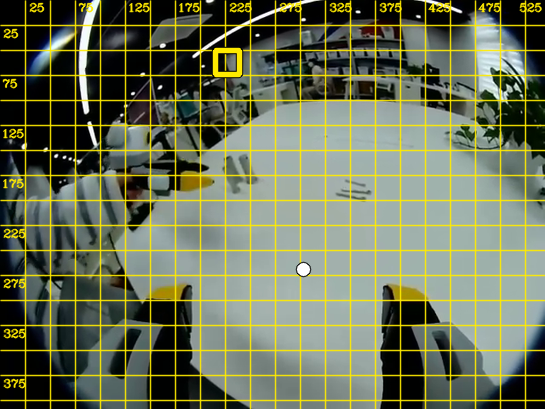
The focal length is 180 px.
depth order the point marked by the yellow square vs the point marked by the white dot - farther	the point marked by the yellow square
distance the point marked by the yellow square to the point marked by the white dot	641.2 cm
